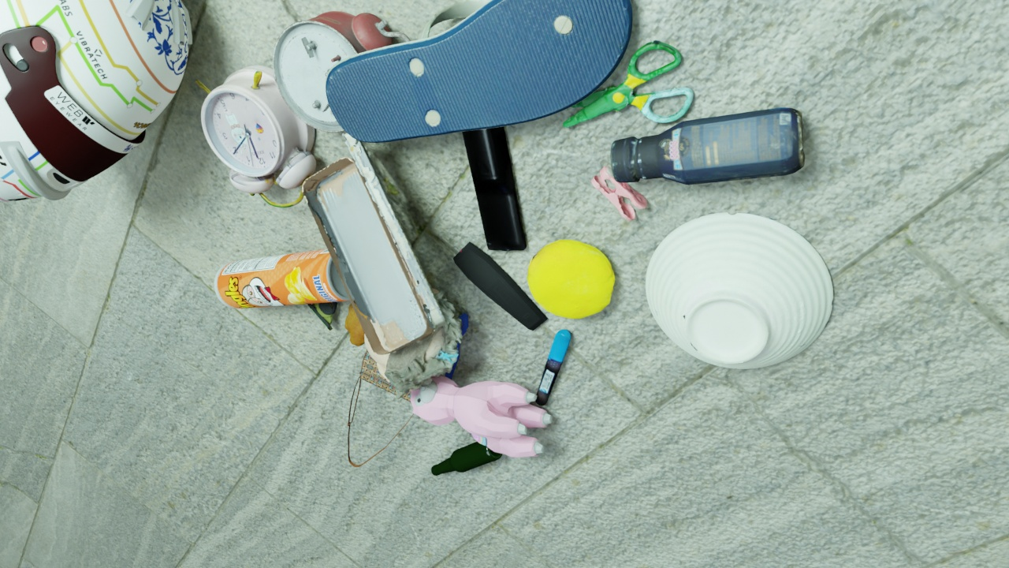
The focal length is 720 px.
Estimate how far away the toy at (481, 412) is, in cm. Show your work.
Edge pixels: (410, 391), (543, 451)
True size parallel to the image plane ≈ 17.6 cm
Apparent size = √((543 − 410)² + (451 − 391)²) = 146 px
Depth = focal length × true size ÷ apparent size = 720 × 17.6 ÷ 146 = 86.8 cm
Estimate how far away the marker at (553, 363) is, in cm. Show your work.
Edge pixels: (566, 329), (540, 405)
True size parallel to the image plane ≈ 9.4 cm
Apparent size = √((566 − 540)² + (405 − 329)²) = 80 px
Depth = focal length × true size ÷ apparent size = 720 × 9.4 ÷ 80 = 84.6 cm
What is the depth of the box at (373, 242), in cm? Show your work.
Edge pixels: (344, 133), (434, 328)
True size parallel to the image plane ≈ 22.5 cm
Apparent size = √((434 − 344)² + (328 − 133)²) = 215 px
Depth = focal length × true size ÷ apparent size = 720 × 22.5 ÷ 215 = 75.3 cm
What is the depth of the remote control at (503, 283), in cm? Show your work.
Edge pixels: (460, 250), (541, 325)
True size parallel to the image plane ≈ 12.4 cm
Apparent size = √((541 − 460)² + (325 − 250)²) = 110 px
Depth = focal length × true size ÷ apparent size = 720 × 12.4 ÷ 110 = 81.2 cm
